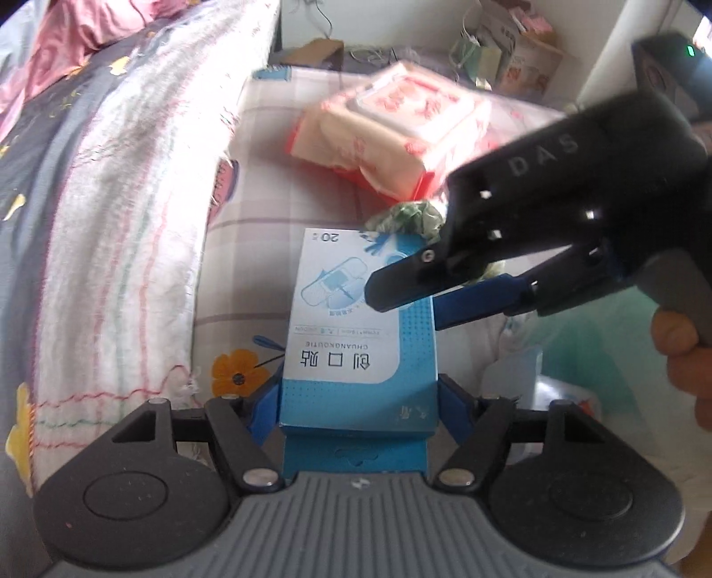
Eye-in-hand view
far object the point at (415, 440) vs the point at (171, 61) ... point at (171, 61)
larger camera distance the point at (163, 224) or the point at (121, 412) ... point at (163, 224)
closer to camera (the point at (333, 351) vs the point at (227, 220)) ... point at (333, 351)
